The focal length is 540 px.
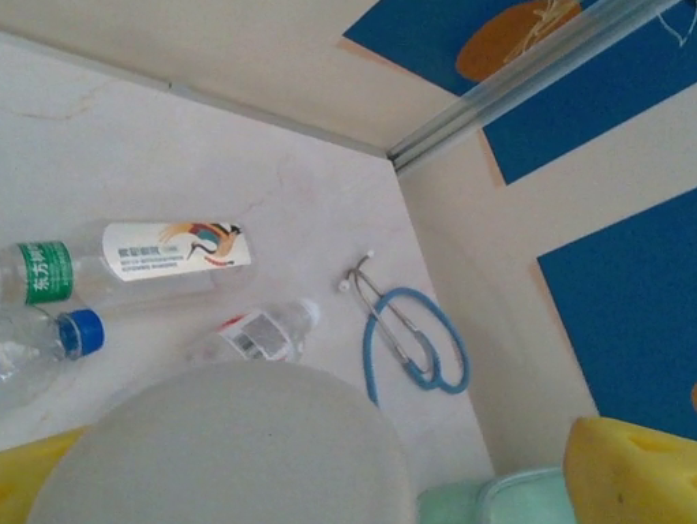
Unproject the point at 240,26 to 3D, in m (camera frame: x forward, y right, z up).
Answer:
(0.528, -0.108, 0.236)

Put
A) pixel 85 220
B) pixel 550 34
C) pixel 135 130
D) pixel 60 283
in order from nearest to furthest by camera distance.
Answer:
pixel 60 283
pixel 85 220
pixel 135 130
pixel 550 34

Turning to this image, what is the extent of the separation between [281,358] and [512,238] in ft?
1.445

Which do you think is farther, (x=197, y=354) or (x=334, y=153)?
(x=334, y=153)

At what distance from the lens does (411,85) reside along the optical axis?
70.4cm

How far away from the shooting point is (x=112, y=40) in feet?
1.632

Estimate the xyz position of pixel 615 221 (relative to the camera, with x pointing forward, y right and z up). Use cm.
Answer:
(66.4, 33.1, 5.0)

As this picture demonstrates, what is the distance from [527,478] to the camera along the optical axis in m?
0.560

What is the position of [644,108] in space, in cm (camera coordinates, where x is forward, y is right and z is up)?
(64.7, 36.0, 18.7)

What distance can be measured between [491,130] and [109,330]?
59.2 cm

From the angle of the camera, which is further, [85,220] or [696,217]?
[696,217]

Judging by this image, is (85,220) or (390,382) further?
(390,382)

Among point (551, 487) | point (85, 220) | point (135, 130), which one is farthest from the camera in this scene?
point (551, 487)

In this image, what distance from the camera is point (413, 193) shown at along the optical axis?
0.858 metres

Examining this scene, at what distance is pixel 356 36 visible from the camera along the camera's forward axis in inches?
23.12

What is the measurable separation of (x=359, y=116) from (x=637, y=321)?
1.444 ft

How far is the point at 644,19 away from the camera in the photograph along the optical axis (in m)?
0.645

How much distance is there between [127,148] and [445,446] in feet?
1.539

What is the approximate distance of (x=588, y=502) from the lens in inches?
3.45

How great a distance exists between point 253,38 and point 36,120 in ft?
0.755

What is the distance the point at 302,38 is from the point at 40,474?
1.850 feet

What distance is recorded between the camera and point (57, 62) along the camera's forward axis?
45.6 centimetres

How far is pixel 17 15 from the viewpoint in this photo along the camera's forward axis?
0.445 metres
